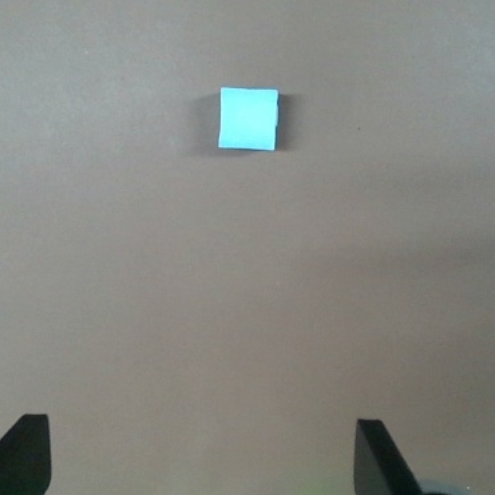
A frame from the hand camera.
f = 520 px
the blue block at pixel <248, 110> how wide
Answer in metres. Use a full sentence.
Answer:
From the image, the width of the blue block at pixel <248, 110> is estimated at 0.058 metres.
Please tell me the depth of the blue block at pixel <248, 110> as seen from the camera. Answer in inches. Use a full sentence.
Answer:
Looking through the camera, the blue block at pixel <248, 110> is about 21.2 inches away.
